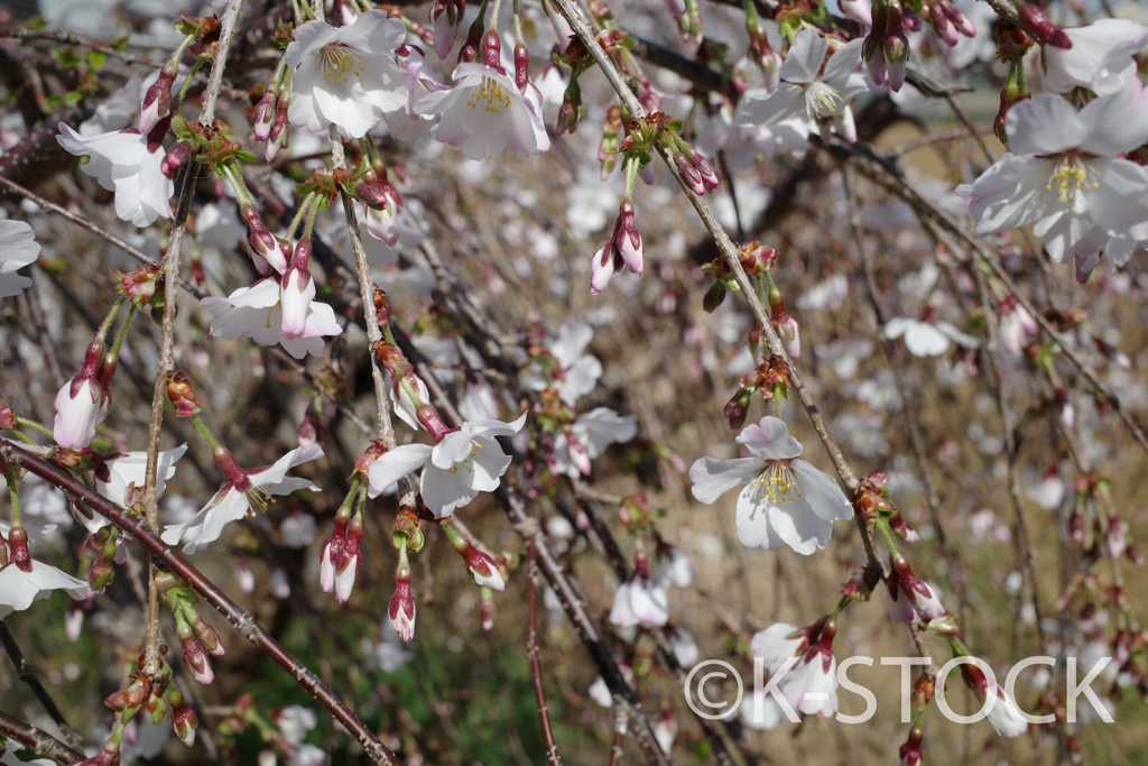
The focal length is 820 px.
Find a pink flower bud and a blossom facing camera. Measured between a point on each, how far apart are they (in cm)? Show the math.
Pink flower bud: pixel (403, 606), depth: about 14.4 cm
Blossom facing camera: pixel (774, 490), depth: about 17.4 cm
Offset across the image: about 7.4 cm
Depth offset = 17.4 - 14.4 = 3.0 cm
Distance = sqrt(offset across the image^2 + depth offset^2) = sqrt(7.4^2 + 3.0^2) = 8.0 cm
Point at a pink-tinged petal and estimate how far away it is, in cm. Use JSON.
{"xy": [1010, 193], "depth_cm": 14.4}
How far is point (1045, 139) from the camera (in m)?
0.13
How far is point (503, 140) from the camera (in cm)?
18.1
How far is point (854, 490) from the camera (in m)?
0.15
